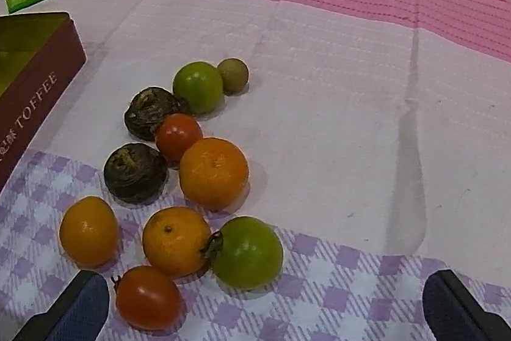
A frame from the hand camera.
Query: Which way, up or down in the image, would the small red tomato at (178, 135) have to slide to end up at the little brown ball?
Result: Up
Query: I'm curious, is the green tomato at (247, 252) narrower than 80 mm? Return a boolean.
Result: True
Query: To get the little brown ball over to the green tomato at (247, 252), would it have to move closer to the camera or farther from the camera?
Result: Closer
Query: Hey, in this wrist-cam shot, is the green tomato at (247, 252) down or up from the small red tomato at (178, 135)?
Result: Down
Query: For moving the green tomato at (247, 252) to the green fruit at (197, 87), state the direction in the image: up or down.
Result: Up
